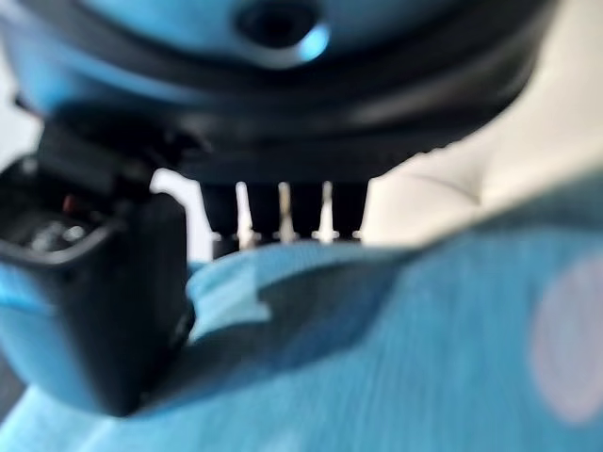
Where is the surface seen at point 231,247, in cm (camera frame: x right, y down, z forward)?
(-3.1, 0.5, 12.6)

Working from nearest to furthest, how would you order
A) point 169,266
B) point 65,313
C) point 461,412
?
1. point 65,313
2. point 169,266
3. point 461,412

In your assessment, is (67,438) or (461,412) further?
(461,412)

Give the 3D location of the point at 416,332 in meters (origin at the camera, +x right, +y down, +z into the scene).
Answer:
(0.038, 0.031, 0.091)

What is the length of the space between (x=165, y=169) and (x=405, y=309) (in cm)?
8.4

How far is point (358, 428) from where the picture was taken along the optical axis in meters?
0.08

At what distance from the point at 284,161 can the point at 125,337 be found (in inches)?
2.41

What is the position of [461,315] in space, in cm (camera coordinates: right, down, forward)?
(5.3, 2.6, 9.3)

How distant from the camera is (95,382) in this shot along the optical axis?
0.236 ft

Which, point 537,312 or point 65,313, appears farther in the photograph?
point 537,312

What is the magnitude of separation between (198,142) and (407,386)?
87mm

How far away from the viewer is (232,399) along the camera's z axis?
8.2 cm

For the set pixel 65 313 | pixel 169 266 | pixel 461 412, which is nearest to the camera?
pixel 65 313

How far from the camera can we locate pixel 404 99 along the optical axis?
0.168 feet

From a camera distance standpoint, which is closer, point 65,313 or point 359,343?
point 65,313

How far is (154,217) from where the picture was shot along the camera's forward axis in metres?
0.07

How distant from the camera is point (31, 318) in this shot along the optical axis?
0.203 ft

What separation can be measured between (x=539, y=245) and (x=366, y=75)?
3.70 inches

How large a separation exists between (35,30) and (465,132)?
7.9cm

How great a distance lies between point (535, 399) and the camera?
0.355 feet

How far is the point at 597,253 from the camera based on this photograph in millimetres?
92

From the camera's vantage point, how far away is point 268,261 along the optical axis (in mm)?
109
